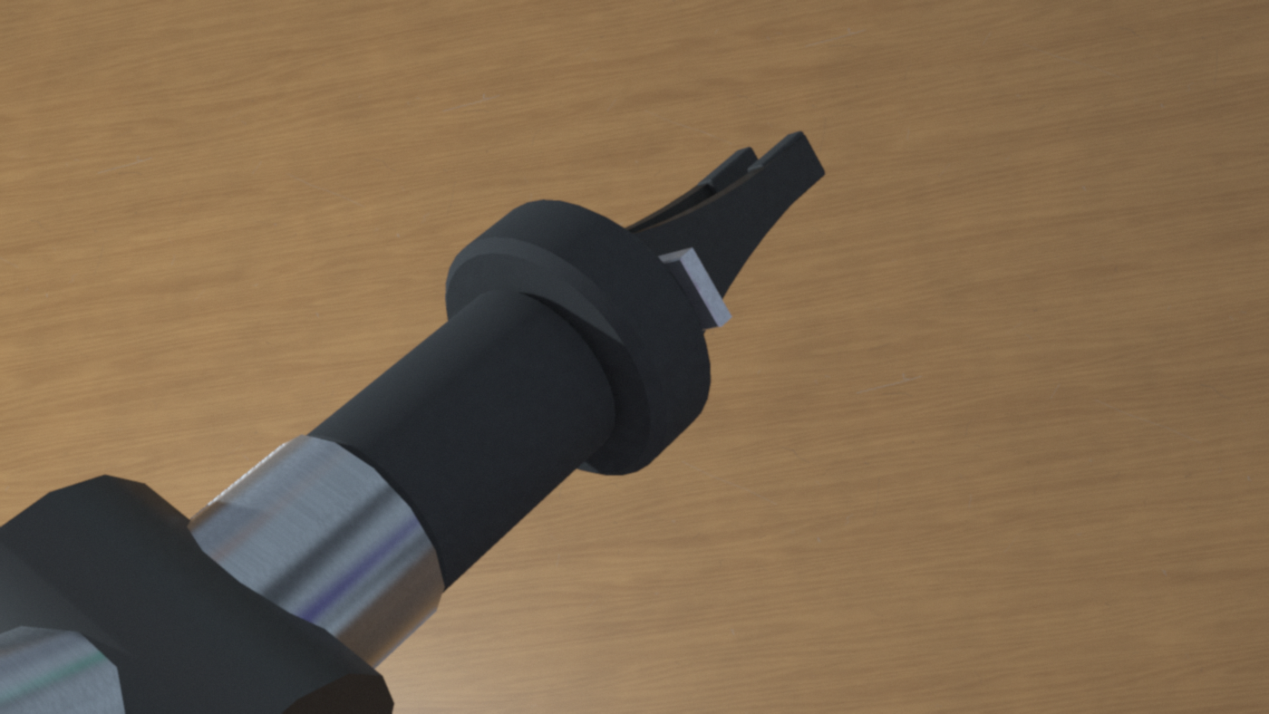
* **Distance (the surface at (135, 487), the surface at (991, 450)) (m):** 1.04
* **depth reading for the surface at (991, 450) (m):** 1.42
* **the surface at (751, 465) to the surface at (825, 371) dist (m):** 0.09
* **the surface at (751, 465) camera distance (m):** 1.46
